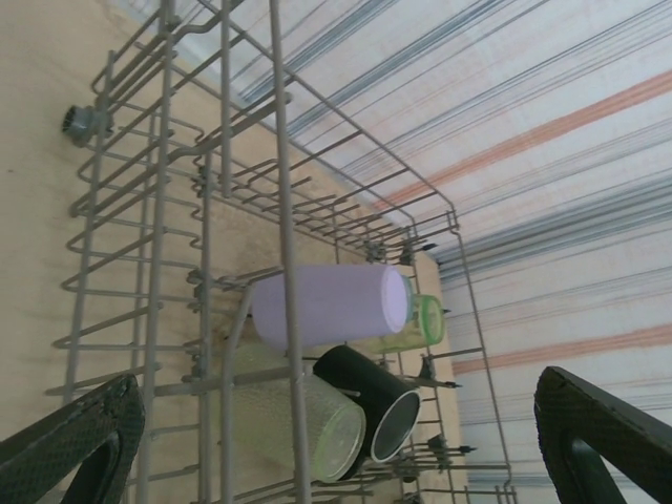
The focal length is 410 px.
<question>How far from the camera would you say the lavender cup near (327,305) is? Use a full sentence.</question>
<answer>From where the picture was taken, the lavender cup near (327,305) is about 36.9cm away.</answer>
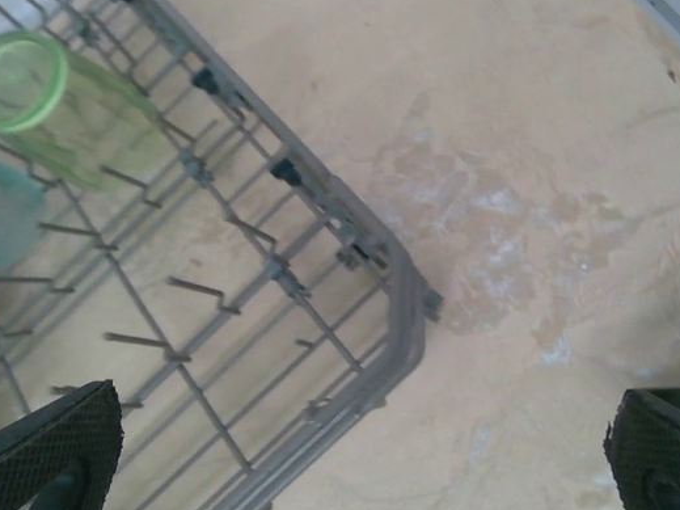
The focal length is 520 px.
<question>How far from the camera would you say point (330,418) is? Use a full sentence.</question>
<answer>From where the picture was taken, point (330,418) is about 17.5cm away.</answer>
